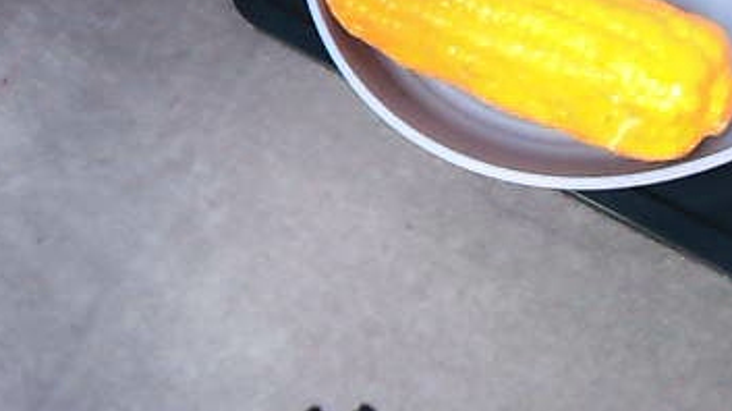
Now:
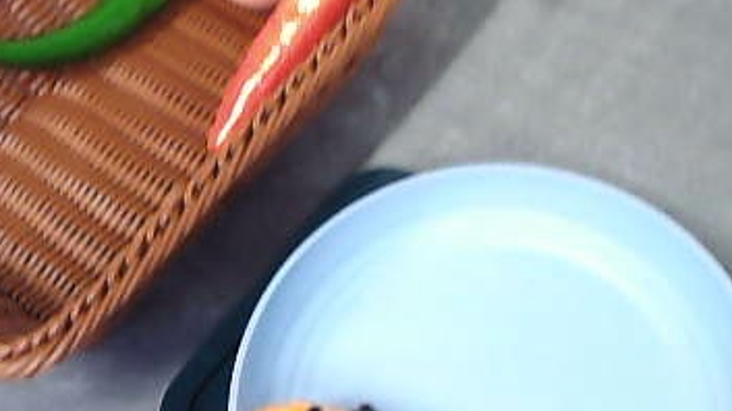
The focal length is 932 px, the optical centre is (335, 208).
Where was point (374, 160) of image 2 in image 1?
out of view
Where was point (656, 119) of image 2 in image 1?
out of view
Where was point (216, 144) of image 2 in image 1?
out of view
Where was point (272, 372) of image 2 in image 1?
out of view
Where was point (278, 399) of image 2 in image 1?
out of view
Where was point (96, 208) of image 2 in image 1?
out of view
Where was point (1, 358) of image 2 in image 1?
out of view
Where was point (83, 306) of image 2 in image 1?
out of view
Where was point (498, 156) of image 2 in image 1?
out of view
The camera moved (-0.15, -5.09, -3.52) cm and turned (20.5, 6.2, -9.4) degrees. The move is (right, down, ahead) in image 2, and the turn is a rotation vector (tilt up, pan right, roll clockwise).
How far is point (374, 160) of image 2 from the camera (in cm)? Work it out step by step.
Match in image 1: out of view, so can't triangulate
Estimated depth ≈ 45.3 cm
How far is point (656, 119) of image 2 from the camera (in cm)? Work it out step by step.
Match in image 1: out of view, so can't triangulate
Estimated depth ≈ 43.5 cm
